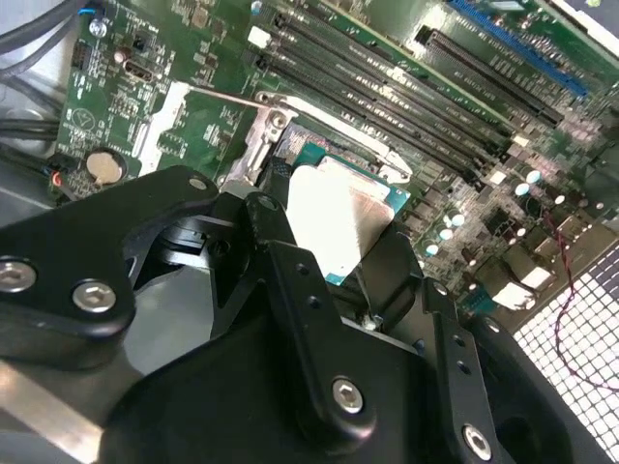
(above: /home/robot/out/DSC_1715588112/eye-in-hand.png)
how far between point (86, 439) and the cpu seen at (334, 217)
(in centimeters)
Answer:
10.6 centimetres
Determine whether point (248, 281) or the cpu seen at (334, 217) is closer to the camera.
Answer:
point (248, 281)
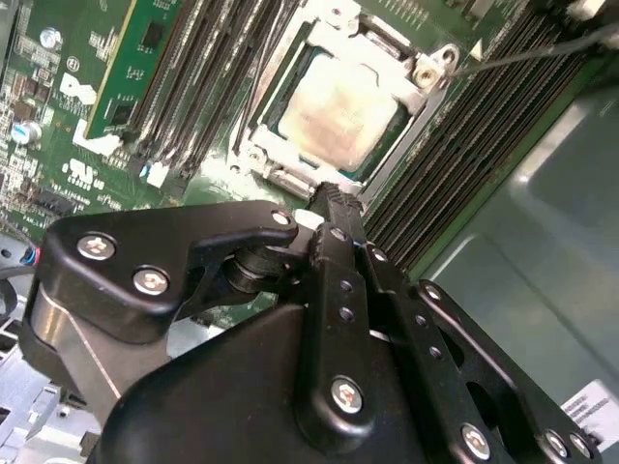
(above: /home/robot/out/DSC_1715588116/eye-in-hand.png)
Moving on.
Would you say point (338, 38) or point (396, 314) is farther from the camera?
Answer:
point (338, 38)
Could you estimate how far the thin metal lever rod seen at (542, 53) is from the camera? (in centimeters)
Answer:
16.5 centimetres
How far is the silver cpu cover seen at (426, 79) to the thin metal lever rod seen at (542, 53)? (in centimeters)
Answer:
5.1 centimetres
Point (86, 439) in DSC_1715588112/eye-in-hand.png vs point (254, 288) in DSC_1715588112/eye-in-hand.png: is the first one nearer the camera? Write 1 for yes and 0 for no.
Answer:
1
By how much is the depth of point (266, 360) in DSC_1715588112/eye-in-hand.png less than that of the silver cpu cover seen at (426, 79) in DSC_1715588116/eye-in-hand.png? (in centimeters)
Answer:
9.8 centimetres
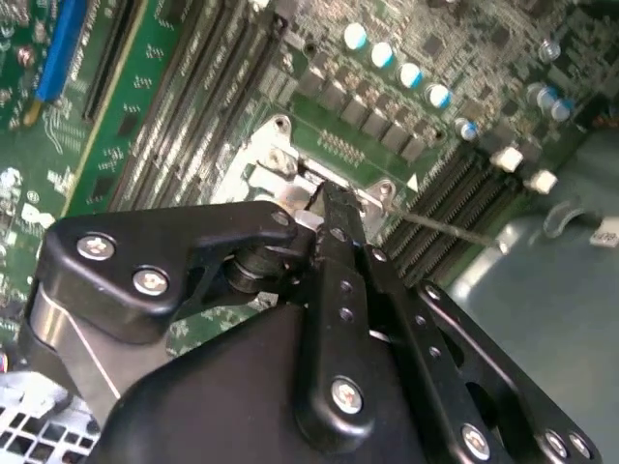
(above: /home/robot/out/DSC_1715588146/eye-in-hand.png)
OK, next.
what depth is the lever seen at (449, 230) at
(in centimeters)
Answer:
18.7 centimetres
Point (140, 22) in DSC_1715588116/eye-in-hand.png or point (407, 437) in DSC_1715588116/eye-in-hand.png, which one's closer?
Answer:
point (407, 437) in DSC_1715588116/eye-in-hand.png
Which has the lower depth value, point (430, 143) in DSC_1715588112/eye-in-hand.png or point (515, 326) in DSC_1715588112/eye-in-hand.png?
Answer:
point (430, 143) in DSC_1715588112/eye-in-hand.png
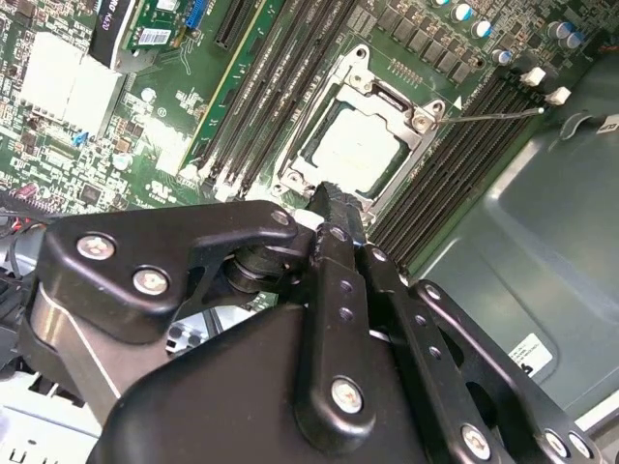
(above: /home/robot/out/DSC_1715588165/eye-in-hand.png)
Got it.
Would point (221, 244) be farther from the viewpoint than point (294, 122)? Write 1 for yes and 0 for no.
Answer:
0
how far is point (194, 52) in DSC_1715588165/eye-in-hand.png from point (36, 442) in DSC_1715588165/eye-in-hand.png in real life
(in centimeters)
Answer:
24.6 centimetres
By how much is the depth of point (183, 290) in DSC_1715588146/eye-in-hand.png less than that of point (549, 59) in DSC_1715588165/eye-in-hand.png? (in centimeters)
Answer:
14.7 centimetres
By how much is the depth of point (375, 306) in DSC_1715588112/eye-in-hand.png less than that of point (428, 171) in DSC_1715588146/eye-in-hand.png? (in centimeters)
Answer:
4.0 centimetres
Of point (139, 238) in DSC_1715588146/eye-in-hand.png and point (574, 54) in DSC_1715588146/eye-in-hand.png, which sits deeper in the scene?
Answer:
point (574, 54) in DSC_1715588146/eye-in-hand.png
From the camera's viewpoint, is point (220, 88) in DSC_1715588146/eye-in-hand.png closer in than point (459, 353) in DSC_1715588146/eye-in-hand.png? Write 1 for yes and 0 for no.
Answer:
0
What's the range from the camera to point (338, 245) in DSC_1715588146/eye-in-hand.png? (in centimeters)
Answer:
11.8 centimetres
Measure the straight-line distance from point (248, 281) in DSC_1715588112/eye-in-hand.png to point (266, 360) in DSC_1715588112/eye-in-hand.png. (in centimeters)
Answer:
2.8 centimetres
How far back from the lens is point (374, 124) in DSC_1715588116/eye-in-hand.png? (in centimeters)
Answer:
17.3 centimetres
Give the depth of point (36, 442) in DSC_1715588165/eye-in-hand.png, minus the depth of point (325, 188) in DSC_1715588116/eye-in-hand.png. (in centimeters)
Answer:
6.0 centimetres
